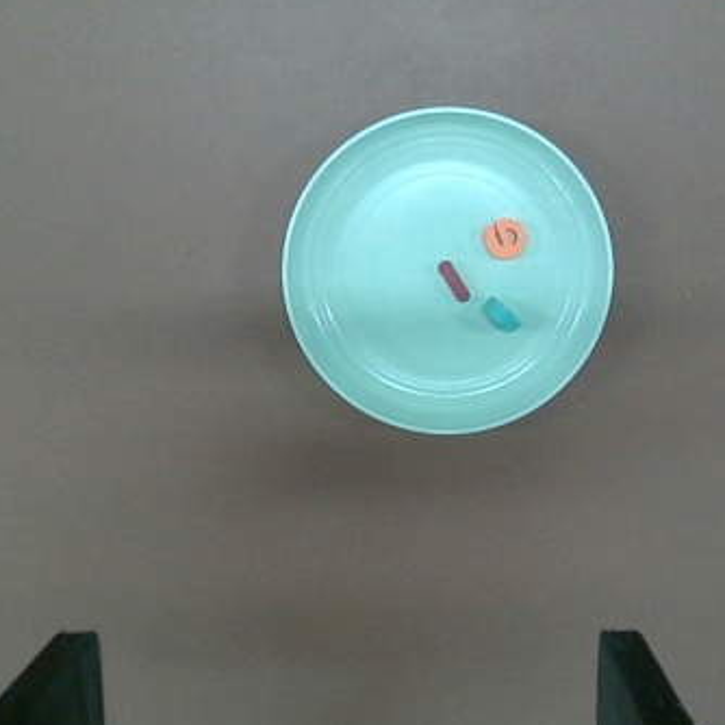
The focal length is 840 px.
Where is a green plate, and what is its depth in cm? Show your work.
Pixel: (406, 196)
Edge pixels: (332, 386), (563, 154)
Span in the image = sqrt((563 - 332)^2 + (386 - 154)^2) = 327 px
Real span ≈ 19.6 cm
Distance = focal length * real span / span in the image = 840 * 19.6 / 327 = 50.3 cm
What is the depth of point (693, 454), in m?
0.553
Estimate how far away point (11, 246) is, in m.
0.526
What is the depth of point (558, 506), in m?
0.561
